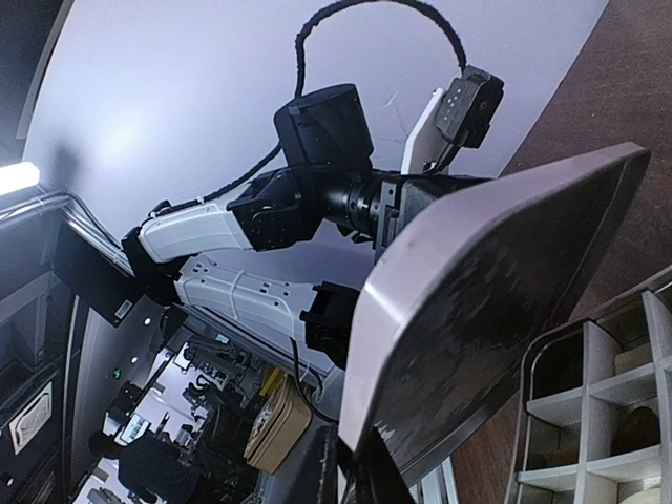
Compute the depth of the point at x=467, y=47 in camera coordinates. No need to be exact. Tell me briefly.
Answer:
The scene depth at the point at x=467, y=47 is 50 centimetres.
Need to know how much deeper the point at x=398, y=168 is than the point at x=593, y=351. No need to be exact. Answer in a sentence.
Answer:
The range offset of the point at x=398, y=168 beyond the point at x=593, y=351 is 43 centimetres.
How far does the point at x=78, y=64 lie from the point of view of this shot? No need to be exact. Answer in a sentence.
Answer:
The point at x=78, y=64 has a depth from the camera of 53 centimetres.
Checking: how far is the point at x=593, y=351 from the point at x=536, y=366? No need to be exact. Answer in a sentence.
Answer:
The point at x=593, y=351 and the point at x=536, y=366 sit about 4 centimetres from each other.
